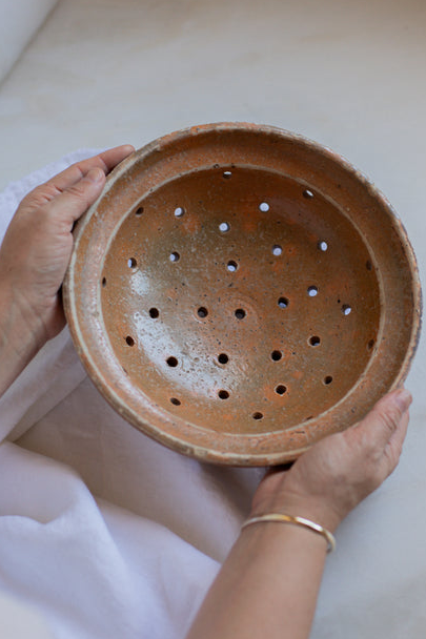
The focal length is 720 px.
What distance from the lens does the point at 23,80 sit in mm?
950

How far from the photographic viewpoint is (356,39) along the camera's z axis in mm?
902

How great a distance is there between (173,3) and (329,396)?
0.57 meters

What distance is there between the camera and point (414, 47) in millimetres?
891

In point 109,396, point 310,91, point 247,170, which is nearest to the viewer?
point 109,396

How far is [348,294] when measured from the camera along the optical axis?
73 cm

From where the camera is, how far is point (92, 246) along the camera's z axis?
685 millimetres

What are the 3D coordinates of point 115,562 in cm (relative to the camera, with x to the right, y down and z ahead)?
(-9, 22, 66)

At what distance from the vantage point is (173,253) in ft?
2.50

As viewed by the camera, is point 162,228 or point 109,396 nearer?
point 109,396

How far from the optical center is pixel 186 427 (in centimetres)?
66

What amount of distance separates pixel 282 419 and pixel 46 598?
0.91ft

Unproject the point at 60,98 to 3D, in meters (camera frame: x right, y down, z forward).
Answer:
(-0.19, -0.28, 0.93)

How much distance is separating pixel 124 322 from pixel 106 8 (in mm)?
482

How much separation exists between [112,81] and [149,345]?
1.27 feet

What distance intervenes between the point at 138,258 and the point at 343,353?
9.0 inches

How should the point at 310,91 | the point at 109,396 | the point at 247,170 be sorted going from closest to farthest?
the point at 109,396 < the point at 247,170 < the point at 310,91

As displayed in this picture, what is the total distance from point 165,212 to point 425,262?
0.99 feet

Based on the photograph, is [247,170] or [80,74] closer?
[247,170]

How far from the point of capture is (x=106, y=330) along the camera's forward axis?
0.68 metres

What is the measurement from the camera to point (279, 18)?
92 centimetres

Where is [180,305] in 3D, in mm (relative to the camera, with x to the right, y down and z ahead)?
(-34, -15, 758)

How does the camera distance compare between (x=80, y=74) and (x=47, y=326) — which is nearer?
(x=47, y=326)
